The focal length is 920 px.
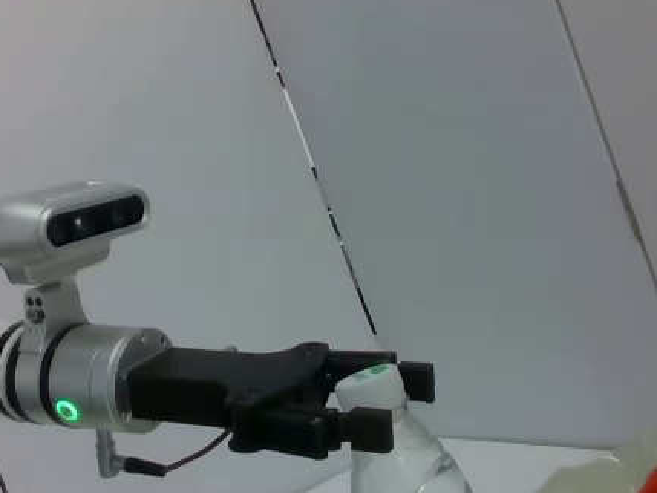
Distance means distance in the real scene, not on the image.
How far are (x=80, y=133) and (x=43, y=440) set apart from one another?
0.966 ft

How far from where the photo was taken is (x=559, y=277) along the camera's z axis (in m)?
0.74

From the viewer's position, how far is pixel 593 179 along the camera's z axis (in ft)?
2.23

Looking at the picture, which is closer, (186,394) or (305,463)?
(186,394)

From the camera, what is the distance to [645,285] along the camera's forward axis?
0.67m

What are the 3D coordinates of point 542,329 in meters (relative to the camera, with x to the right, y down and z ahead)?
(0.181, 0.071, 0.781)

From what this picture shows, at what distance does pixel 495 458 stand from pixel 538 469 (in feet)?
0.22

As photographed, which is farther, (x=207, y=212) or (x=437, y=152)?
(x=207, y=212)

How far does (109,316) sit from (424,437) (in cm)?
53.0

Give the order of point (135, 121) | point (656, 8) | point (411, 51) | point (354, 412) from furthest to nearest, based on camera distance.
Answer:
point (135, 121)
point (411, 51)
point (656, 8)
point (354, 412)

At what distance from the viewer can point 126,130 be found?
0.93 meters

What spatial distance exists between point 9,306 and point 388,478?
21.50 inches

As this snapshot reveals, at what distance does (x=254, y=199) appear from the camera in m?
0.98

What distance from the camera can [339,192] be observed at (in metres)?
0.98

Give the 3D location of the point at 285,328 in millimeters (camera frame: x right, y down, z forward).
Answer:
(-45, 86, 974)

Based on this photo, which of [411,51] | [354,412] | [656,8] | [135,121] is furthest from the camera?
[135,121]

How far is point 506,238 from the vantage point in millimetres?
781

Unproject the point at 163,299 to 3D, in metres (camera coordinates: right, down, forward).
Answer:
(-0.165, 0.053, 0.925)

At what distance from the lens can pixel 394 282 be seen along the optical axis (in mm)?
949

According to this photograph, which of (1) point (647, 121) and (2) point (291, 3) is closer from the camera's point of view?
(1) point (647, 121)

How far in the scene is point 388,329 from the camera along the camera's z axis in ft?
3.25

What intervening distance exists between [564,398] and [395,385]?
15.53 inches

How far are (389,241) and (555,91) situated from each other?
291 mm
